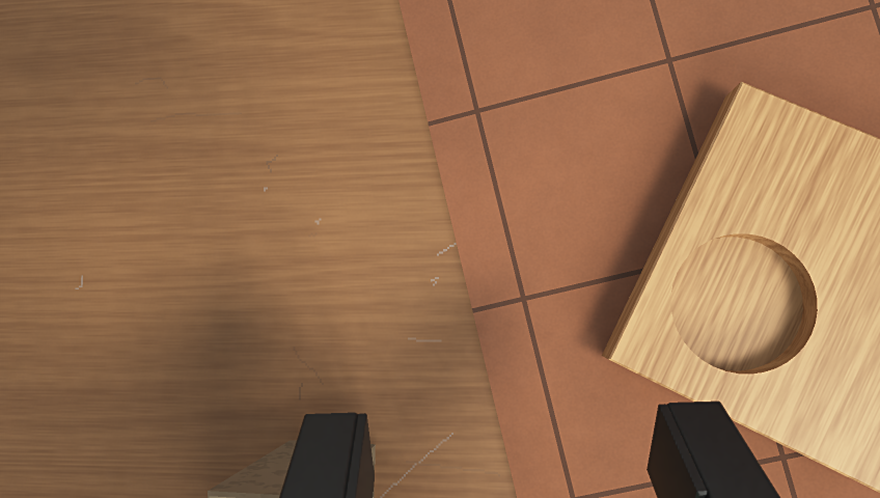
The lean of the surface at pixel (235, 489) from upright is 2 degrees.
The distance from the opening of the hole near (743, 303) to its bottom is 8mm.
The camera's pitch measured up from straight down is 8 degrees.
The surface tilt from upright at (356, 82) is 90 degrees.
